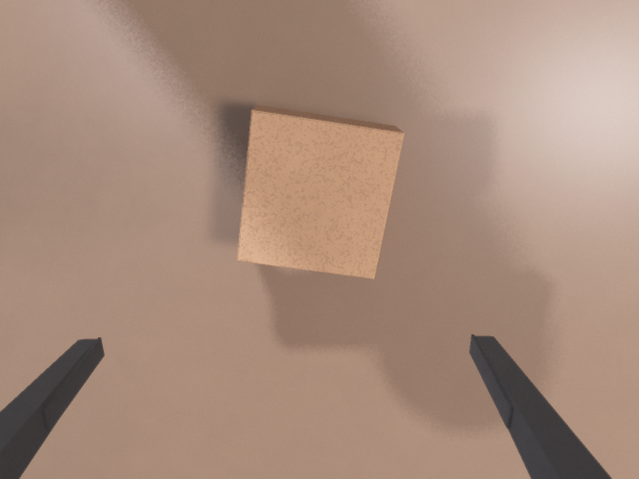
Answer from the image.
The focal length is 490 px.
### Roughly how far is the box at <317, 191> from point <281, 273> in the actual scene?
Best guess: 6.7 centimeters.

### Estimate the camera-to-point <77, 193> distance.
Roughly 26.7 centimeters.

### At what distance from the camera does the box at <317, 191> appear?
About 23.9 centimeters from the camera.

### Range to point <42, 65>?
Maybe 24.4 centimeters.

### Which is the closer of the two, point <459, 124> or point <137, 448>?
Point <459, 124> is closer.

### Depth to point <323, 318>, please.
Around 29.6 centimeters.

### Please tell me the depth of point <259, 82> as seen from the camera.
The depth is 24.8 centimeters.

